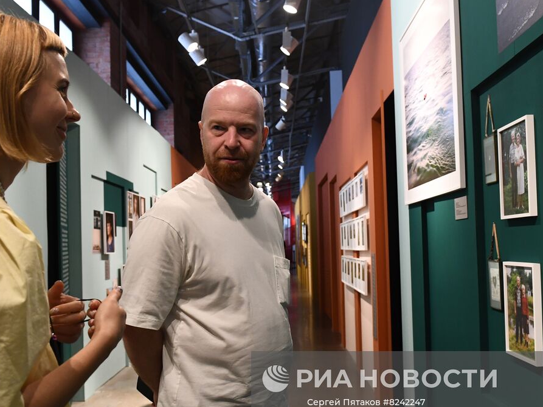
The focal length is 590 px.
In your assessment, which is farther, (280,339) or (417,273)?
(417,273)

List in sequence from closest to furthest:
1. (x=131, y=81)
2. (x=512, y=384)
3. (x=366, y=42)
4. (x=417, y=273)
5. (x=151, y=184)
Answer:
1. (x=512, y=384)
2. (x=417, y=273)
3. (x=366, y=42)
4. (x=151, y=184)
5. (x=131, y=81)

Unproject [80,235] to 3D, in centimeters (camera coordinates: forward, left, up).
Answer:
(623, 205, -35)

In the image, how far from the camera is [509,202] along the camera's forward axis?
7.49 ft

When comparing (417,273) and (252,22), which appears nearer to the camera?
(417,273)

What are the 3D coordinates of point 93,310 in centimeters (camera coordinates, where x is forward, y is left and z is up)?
(109, 34, -20)

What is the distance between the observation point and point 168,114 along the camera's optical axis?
14.4m

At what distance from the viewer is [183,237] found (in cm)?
185

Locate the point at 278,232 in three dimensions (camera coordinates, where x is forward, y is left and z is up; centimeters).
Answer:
(220, -2, -11)

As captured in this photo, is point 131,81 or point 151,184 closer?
point 151,184

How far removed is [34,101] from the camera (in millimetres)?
996

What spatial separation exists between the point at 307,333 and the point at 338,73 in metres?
4.83

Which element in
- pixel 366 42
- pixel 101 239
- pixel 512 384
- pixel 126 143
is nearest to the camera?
pixel 512 384

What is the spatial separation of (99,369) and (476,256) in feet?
16.5

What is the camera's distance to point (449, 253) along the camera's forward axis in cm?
311

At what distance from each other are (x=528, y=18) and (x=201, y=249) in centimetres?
139

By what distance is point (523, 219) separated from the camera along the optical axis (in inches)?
87.2

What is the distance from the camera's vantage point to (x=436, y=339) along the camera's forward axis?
11.2 feet

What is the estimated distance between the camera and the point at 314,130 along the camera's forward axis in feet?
57.7

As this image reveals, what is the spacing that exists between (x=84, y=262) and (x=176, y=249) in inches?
192

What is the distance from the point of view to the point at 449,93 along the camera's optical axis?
9.47 ft

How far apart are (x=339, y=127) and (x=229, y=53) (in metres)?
6.55

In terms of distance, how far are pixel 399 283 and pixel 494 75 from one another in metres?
2.44
